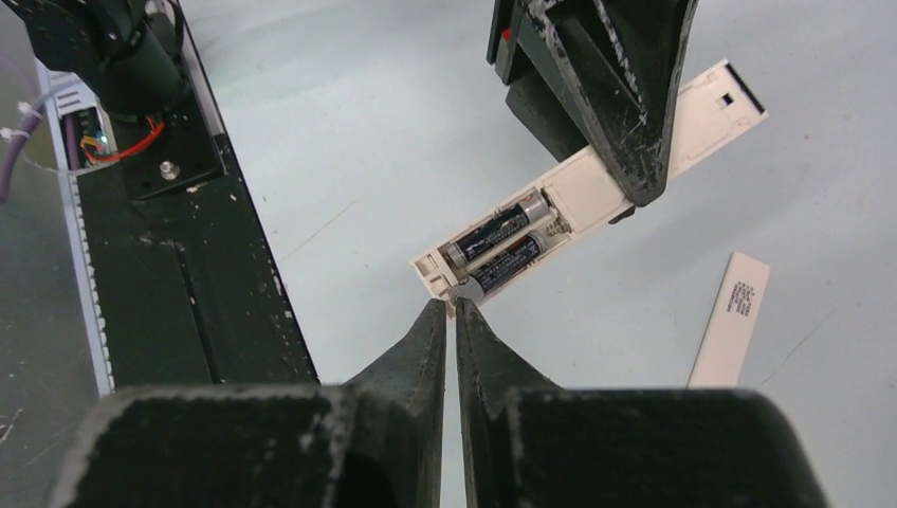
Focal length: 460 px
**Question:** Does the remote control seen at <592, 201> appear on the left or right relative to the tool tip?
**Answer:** Right.

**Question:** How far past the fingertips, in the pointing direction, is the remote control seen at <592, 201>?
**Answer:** ~43 mm.

